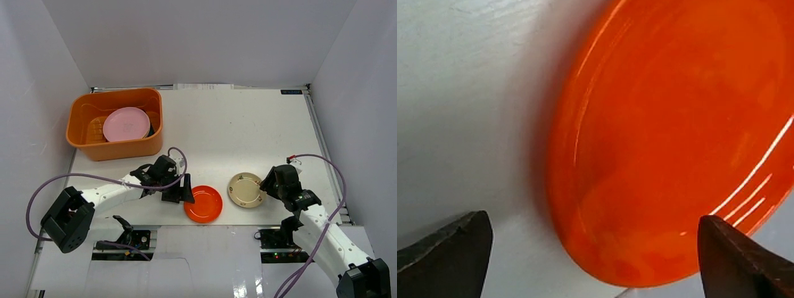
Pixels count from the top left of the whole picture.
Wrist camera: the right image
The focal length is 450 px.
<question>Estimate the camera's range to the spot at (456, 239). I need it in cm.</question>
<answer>12.1</answer>
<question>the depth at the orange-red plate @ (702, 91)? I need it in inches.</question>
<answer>6.9</answer>
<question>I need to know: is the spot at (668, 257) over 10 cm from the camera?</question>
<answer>Yep</answer>
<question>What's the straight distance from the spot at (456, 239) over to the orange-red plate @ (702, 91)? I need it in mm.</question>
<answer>108</answer>
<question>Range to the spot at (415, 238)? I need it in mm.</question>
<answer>144</answer>
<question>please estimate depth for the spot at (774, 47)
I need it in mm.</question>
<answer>185</answer>
